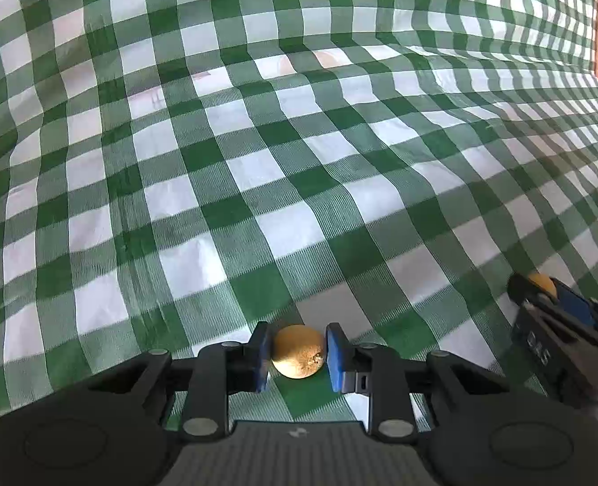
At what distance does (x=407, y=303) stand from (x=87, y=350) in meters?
0.182

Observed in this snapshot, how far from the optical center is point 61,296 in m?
0.161

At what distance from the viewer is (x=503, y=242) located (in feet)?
0.692

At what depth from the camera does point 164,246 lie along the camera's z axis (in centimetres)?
18.6

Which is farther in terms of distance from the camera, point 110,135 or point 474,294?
point 110,135

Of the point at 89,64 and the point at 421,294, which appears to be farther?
the point at 89,64

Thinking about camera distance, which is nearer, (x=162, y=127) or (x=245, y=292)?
(x=245, y=292)

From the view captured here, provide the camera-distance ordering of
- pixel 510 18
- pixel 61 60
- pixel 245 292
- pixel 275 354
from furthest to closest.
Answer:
pixel 510 18 > pixel 61 60 > pixel 245 292 > pixel 275 354

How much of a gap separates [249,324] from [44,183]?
7.80 inches

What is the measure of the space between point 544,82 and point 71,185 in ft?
2.109

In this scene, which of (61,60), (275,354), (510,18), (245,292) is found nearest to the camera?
(275,354)

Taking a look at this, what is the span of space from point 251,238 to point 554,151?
346 mm

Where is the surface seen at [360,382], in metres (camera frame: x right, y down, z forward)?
(0.019, 0.044, 0.098)

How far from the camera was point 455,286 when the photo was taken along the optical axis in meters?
0.190

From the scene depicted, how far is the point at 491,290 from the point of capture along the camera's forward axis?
0.623ft

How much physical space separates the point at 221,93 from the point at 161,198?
12.1 centimetres

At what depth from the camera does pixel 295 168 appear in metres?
0.227

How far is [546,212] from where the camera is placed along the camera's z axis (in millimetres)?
232

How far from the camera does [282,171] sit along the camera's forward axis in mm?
225

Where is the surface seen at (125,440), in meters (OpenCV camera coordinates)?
(-0.033, 0.038, 0.049)

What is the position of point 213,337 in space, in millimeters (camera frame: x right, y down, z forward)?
(-44, 48, 163)

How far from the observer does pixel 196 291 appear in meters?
0.174

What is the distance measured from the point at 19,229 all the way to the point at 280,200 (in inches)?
7.67
